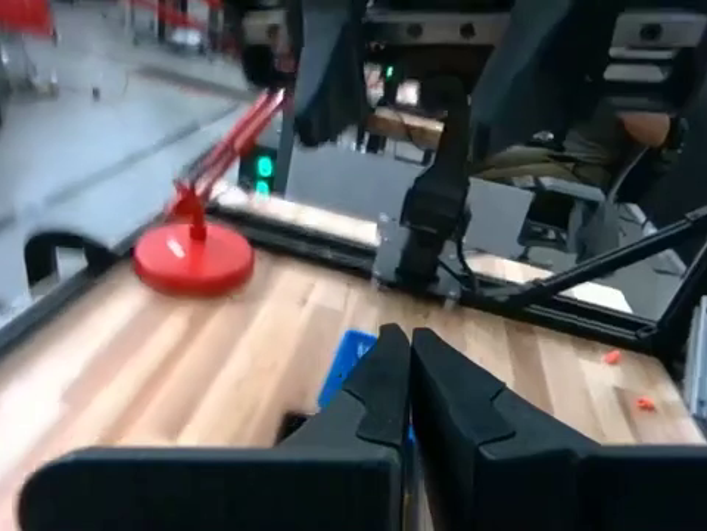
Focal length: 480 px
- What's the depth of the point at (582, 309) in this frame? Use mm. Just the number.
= 697
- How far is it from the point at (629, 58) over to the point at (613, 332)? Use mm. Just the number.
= 585
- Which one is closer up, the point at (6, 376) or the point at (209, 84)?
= point at (6, 376)
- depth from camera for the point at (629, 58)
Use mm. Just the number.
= 169
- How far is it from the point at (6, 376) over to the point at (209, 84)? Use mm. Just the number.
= 5222
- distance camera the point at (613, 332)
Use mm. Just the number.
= 660
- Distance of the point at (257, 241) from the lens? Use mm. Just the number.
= 703
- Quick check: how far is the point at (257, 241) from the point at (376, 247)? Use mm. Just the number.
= 182
